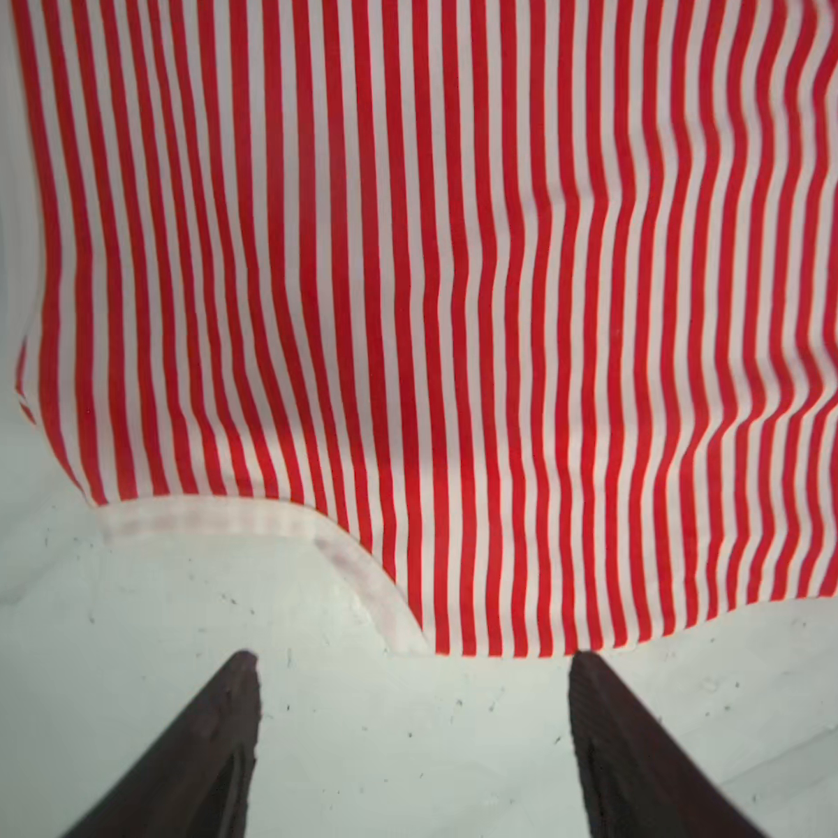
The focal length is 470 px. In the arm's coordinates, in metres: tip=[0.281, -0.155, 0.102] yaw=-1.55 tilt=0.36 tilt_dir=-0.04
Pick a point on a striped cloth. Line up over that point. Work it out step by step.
Striped cloth: pixel (624, 295)
Spot straight below the gripper: (410, 531)
Error right in the picture ≈ 0.077 m
Error up in the picture ≈ 0.081 m
Picture right, in the arm's axes = (cos(yaw), sin(yaw)) = (cos(-1.55), sin(-1.55)) = (0.021, -1.000)
Picture up, in the arm's axes = (-sin(yaw), cos(yaw)) = (1.000, 0.021)
Move = error right · picture right + error up · picture up = 0.077 · (0.021, -1.000) + 0.081 · (1.000, 0.021) = (0.083, -0.075) m
Target = tip + move = (0.281, -0.155) + (0.083, -0.075) = (0.364, -0.230) m
Distance to move = √(0.083² + (-0.075)²) = 0.112 m
Lined up before the move (within 0.02 m)? 0.112 ≥ 0.02, so no
